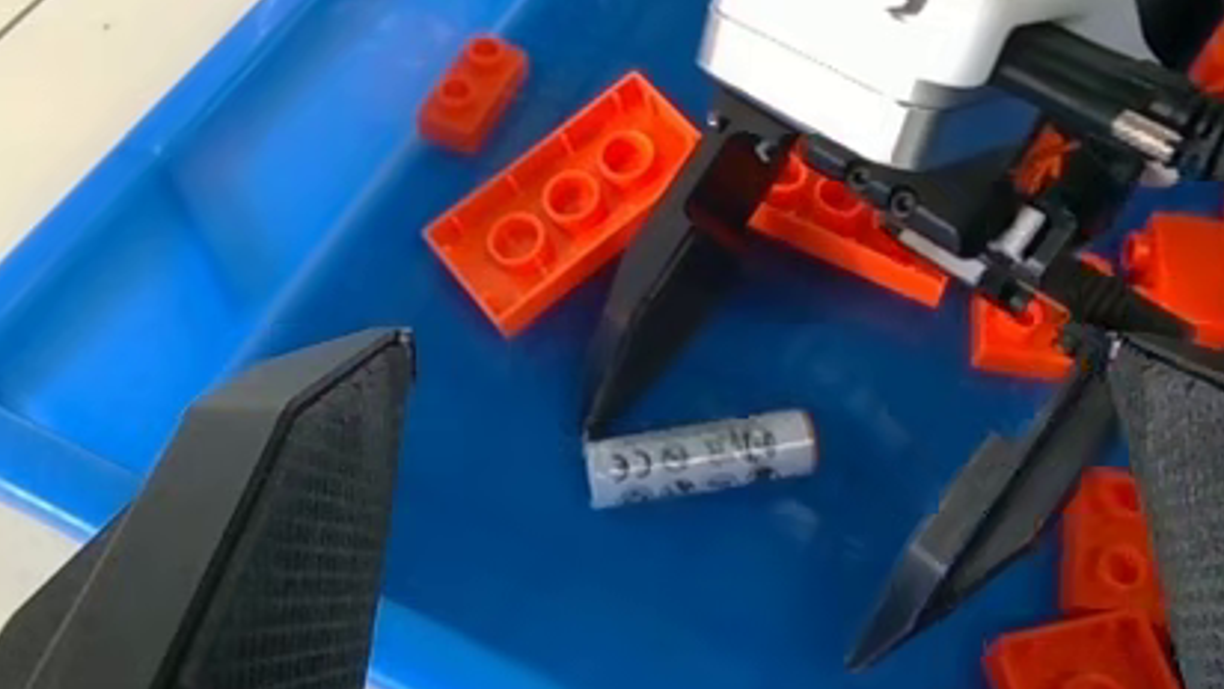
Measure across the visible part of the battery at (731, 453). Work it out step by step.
Actual size ≈ 4.4 cm
Opposite edges: (591, 475), (814, 441)
Size in pixels = √((814 − 591)² + (475 − 441)²) = 226 px
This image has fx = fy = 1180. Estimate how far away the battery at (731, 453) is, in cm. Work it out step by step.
Depth = focal length × actual size / size in pixels = 1180 × 4.4 / 226 = 23.0 cm
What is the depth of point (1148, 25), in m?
0.193
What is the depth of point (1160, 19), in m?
0.194
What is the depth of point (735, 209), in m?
0.238
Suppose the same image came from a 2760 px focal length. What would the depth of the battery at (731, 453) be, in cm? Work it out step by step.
Depth = focal length × actual size / size in pixels = 2760 × 4.4 / 226 = 53.7 cm
